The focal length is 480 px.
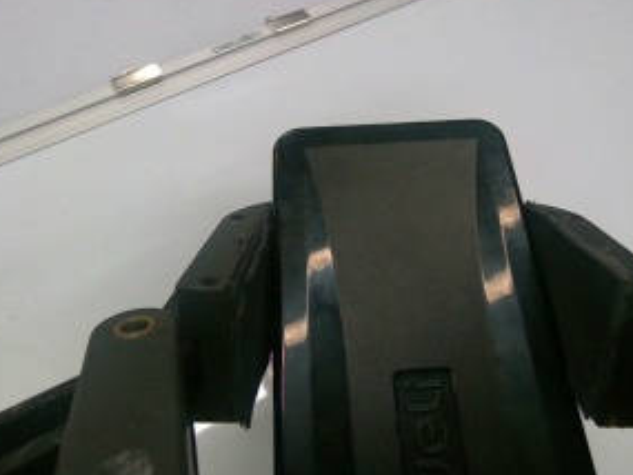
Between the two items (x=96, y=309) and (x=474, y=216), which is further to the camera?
(x=96, y=309)

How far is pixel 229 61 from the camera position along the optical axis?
0.666 feet

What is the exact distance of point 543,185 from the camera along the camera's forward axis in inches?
6.95

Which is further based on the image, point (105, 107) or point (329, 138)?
point (105, 107)

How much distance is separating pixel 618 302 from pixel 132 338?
0.066 meters

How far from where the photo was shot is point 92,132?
0.610 ft

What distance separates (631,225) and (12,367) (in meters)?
0.210

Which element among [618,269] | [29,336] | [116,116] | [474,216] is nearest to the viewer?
[618,269]

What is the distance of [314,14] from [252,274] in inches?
6.96

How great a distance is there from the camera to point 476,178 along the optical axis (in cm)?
9.2

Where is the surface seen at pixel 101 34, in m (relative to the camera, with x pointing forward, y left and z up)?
(0.230, 0.100, 0.095)

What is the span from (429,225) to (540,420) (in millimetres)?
36

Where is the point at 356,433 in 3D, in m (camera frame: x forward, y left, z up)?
(0.069, -0.006, -0.028)

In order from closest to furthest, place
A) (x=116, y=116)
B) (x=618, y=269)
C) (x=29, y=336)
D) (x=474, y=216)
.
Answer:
(x=618, y=269) < (x=474, y=216) < (x=29, y=336) < (x=116, y=116)

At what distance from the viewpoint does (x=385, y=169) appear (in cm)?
9.3

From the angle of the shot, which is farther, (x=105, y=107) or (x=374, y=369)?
(x=105, y=107)

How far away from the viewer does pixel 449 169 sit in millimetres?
93

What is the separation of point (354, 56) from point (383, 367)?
169 millimetres

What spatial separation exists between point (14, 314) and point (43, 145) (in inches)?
2.51

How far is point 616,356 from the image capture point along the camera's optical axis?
6.5cm

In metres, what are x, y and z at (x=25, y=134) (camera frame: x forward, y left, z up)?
(0.185, 0.108, 0.038)

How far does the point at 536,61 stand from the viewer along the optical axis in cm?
21.2

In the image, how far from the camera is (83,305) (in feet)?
0.519
